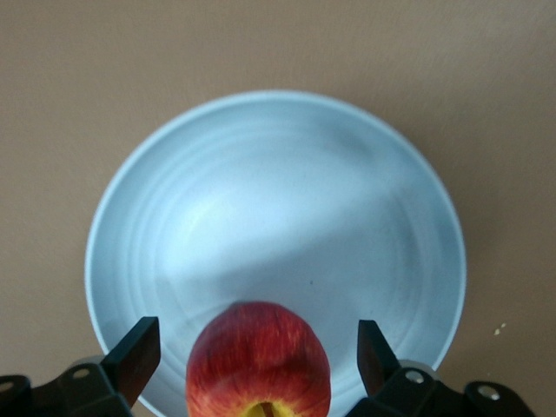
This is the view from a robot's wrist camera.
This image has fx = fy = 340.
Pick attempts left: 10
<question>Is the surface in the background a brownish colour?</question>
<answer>Yes, the surface is a plain tan brown.</answer>
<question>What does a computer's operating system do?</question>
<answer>It manages the computer's hardware and lets other programs run on it.</answer>
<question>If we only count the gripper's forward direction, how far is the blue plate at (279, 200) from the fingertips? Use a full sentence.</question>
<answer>Counting only the direction the gripper points, the blue plate at (279, 200) is ahead of the jaw tips by 3.2 centimetres.</answer>
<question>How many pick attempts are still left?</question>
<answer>10 pick attempts</answer>
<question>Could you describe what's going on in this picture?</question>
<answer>A pale blue round dish sits on a plain tan surface, seen from above. A red apple with a yellow patch around its stem is near the bottom of the view, between two black gripper fingers.</answer>
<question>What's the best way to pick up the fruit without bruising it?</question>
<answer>Grip it gently around its sides with light, even pressure and lift it slowly.</answer>
